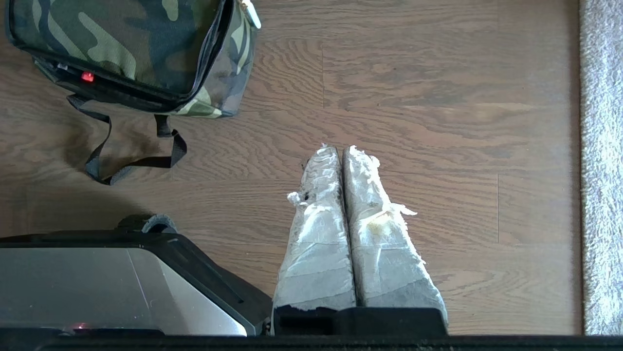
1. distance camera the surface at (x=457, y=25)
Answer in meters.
0.566 meters
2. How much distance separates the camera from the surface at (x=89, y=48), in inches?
17.5 inches
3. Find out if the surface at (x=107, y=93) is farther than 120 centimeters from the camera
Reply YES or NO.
NO
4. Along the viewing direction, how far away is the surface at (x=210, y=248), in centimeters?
61.0 centimeters
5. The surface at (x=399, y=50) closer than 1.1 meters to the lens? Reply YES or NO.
YES
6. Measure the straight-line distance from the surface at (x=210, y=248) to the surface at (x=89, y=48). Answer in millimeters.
380 millimeters
